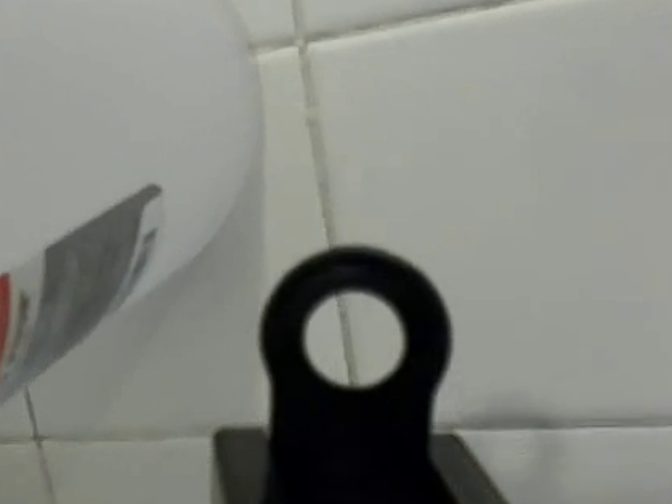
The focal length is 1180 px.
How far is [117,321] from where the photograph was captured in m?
0.37

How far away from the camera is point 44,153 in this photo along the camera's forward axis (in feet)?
0.70

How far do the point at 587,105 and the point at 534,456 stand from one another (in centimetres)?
9.7

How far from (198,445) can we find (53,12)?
0.17 metres

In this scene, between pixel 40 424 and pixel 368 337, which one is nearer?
pixel 368 337

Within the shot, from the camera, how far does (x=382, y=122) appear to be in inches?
12.91

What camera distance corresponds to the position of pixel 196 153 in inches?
11.25

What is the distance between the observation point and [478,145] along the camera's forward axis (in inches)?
12.69

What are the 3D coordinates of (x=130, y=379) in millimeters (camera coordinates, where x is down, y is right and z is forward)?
(40, -65, 368)

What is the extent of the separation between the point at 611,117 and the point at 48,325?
15.7 cm

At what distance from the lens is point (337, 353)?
34.6cm

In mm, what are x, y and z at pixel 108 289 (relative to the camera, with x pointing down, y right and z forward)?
(8, -50, 253)

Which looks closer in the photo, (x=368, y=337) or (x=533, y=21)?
(x=533, y=21)

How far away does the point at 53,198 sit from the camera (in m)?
0.21

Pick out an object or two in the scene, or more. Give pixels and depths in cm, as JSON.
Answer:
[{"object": "dark handle", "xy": [348, 426], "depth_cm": 16.2}]

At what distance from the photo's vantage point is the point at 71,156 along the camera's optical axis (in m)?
0.22

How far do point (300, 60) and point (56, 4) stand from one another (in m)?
0.11

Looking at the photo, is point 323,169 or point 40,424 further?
point 40,424
